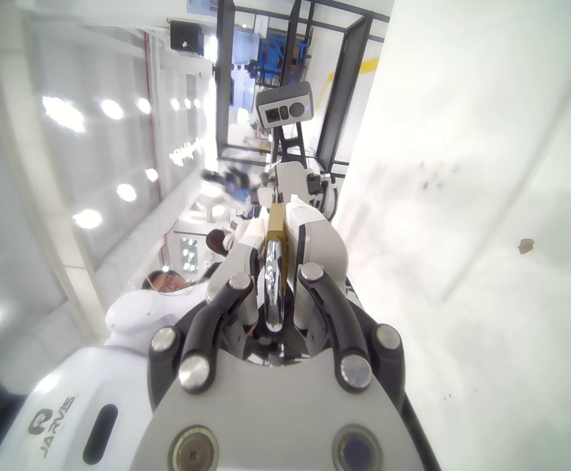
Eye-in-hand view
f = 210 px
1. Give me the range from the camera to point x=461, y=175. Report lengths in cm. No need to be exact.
24cm
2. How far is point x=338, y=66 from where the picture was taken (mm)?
1209mm
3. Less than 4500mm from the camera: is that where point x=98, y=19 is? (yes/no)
Yes
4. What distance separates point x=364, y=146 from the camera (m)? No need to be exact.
0.47m
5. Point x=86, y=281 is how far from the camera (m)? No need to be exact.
3.06m
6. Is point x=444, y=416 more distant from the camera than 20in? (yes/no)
No
